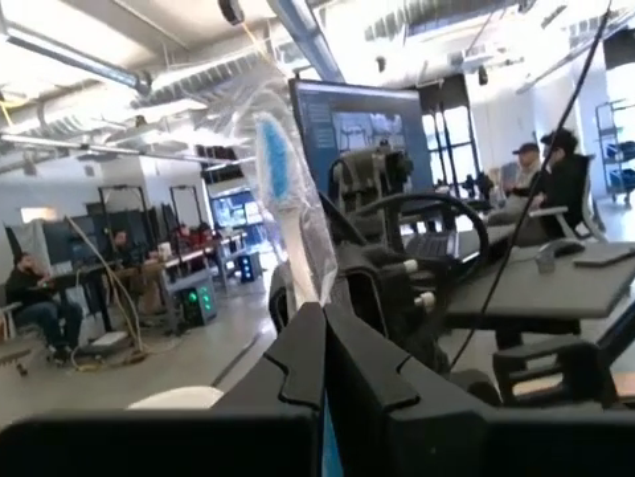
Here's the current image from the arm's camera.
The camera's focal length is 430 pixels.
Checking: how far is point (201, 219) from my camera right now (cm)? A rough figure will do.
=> About 556 centimetres.
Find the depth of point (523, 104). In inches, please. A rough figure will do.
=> About 198 inches.
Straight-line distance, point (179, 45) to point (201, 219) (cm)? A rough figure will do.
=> About 215 centimetres.
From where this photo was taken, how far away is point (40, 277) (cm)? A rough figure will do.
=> About 387 centimetres.
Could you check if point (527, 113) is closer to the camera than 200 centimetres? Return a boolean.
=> False
